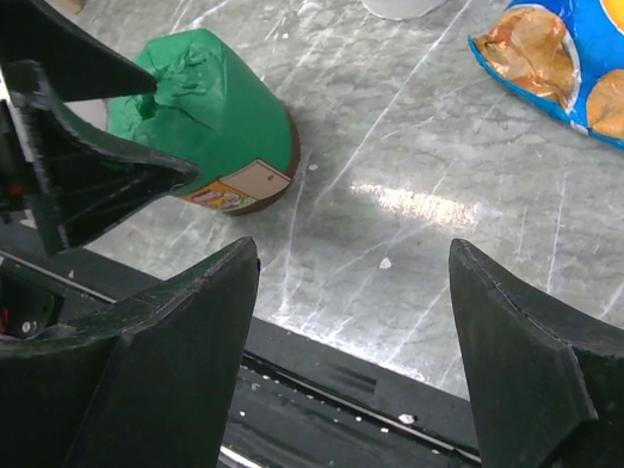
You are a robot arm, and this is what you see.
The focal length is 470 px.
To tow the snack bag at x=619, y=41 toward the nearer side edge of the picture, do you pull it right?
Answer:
Yes.
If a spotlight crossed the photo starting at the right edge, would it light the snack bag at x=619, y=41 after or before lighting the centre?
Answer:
Before.
